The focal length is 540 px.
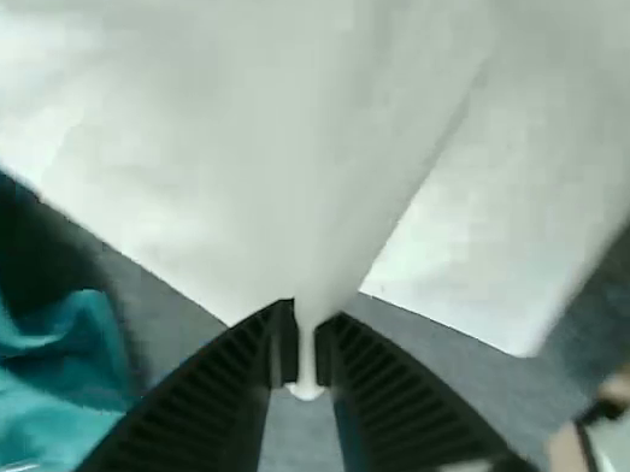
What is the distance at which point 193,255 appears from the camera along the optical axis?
21.3 cm

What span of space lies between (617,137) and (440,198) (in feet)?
0.218

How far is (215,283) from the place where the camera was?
0.706 ft

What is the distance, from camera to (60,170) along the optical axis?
0.212 m

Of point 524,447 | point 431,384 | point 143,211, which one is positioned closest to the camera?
point 431,384

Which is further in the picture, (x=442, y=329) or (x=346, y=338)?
(x=442, y=329)

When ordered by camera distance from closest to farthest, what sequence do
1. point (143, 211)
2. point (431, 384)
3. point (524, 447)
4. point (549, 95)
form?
1. point (431, 384)
2. point (549, 95)
3. point (143, 211)
4. point (524, 447)

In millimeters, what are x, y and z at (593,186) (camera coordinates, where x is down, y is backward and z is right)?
(-19, -201, 105)

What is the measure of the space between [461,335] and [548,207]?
0.208 ft

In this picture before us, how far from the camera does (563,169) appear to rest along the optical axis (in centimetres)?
20.0

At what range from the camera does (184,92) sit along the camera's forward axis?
7.97 inches

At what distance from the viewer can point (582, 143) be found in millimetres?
196

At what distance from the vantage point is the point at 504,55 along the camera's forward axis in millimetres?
186

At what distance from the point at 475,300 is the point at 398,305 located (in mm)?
32

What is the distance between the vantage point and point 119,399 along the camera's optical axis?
22.3cm

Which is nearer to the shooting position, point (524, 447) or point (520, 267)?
point (520, 267)

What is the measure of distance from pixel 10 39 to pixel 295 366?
167 millimetres

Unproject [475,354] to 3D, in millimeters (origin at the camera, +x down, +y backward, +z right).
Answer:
(50, -229, 68)

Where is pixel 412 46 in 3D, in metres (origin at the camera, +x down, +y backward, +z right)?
(-0.063, -0.179, 0.033)

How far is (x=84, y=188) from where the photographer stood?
216 mm

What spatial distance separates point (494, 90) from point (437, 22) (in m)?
0.034

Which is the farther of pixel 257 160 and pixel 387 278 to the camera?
pixel 387 278

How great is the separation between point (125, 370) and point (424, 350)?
0.420 ft
